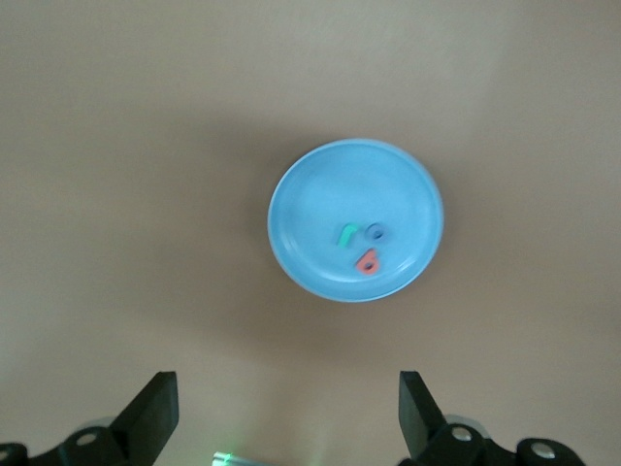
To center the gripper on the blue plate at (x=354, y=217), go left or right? right
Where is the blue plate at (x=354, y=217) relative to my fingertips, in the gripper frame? right: 5.9 cm, up: 6.0 cm and forward: 29.0 cm
